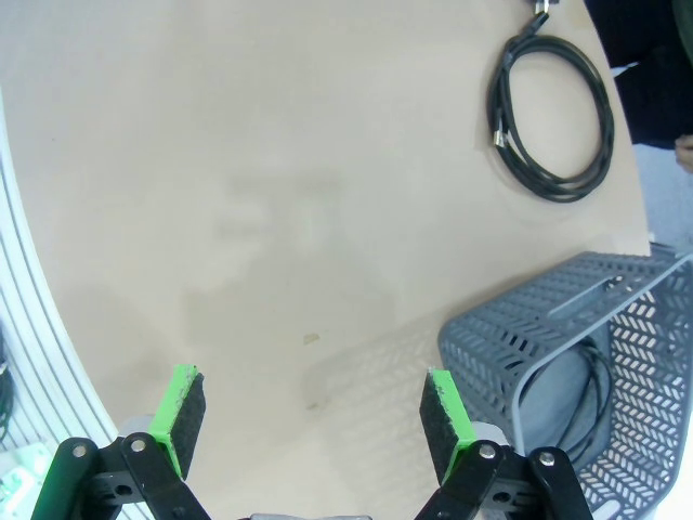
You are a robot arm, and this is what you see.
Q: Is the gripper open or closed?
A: The gripper is open.
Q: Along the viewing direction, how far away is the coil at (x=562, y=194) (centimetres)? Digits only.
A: 32.4
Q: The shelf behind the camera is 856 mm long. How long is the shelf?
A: The shelf is 856 mm long.
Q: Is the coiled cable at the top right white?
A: Black
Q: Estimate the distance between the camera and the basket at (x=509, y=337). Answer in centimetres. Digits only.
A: 25.2
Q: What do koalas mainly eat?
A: Koalas mainly eat eucalyptus leaves.
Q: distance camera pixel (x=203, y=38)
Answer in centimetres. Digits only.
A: 25.1
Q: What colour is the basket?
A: Bluish grey
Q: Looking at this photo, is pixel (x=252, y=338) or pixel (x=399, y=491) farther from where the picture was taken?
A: pixel (x=399, y=491)
